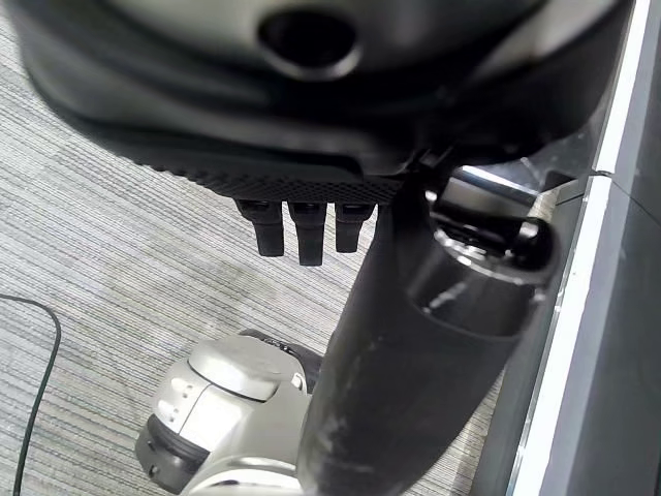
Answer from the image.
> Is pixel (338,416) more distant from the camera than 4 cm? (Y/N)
Y
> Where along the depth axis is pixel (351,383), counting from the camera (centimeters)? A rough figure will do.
About 8 cm
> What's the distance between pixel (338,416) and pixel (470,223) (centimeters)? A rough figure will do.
About 6 cm
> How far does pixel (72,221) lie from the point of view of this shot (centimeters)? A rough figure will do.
About 44 cm
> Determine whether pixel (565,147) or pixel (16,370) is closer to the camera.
Pixel (565,147)
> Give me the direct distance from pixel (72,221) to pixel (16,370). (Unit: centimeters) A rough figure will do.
About 21 cm
